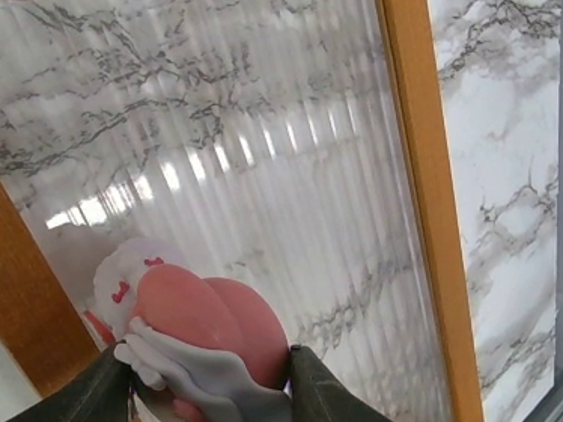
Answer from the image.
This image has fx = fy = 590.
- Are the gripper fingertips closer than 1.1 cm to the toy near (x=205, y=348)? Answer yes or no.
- no
